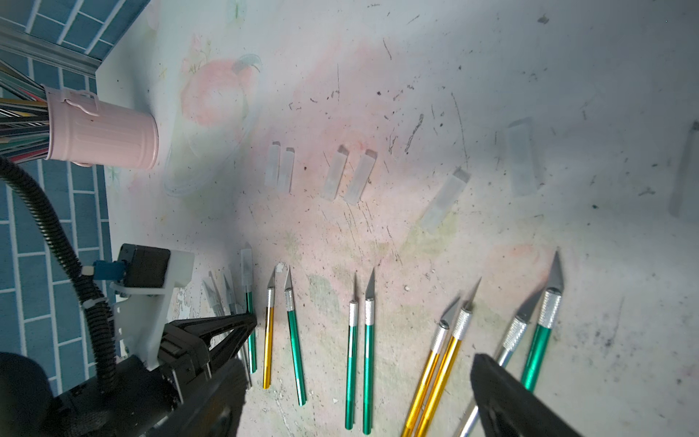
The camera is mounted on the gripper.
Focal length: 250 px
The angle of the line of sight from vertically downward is 32°.
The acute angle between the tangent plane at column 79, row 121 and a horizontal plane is 90°.
